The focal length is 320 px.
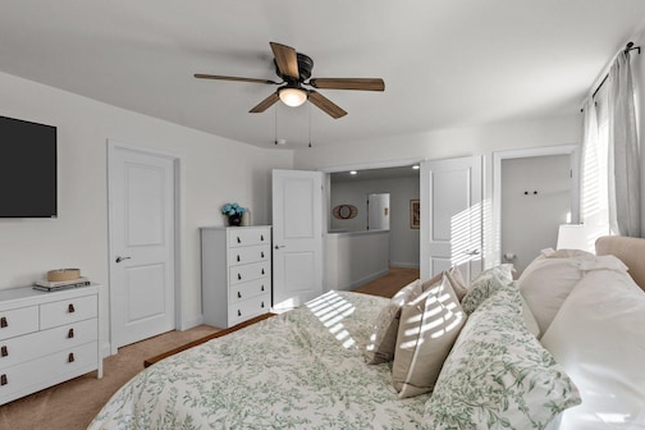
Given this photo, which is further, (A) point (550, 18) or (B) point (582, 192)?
(B) point (582, 192)

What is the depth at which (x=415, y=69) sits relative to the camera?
2361 mm

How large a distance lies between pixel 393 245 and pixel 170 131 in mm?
5852

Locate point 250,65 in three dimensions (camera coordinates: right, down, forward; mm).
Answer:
(-508, -1056, 2264)

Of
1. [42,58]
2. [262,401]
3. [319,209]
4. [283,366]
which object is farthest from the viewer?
[319,209]

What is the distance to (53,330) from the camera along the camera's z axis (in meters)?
2.44

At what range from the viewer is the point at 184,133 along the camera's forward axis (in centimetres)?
387

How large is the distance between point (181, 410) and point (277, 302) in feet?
11.1

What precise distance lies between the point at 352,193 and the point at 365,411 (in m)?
7.36

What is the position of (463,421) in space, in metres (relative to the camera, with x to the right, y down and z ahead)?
(0.38, 0.56, 0.85)

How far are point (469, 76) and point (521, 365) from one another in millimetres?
2294

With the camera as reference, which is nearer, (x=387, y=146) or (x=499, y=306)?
(x=499, y=306)

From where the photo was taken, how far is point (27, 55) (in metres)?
2.21

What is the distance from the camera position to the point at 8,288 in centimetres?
255

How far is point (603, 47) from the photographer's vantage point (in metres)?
2.00

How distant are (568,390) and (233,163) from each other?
4353mm

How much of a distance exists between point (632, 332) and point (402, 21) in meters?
1.72

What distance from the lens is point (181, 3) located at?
5.40 feet

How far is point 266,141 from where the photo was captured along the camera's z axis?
4528mm

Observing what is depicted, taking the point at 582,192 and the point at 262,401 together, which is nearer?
the point at 262,401

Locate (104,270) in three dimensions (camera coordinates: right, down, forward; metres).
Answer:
(-2.13, 0.55, 3.16)

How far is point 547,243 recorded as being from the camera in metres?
4.58

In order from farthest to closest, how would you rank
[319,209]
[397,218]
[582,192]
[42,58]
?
[397,218]
[319,209]
[582,192]
[42,58]
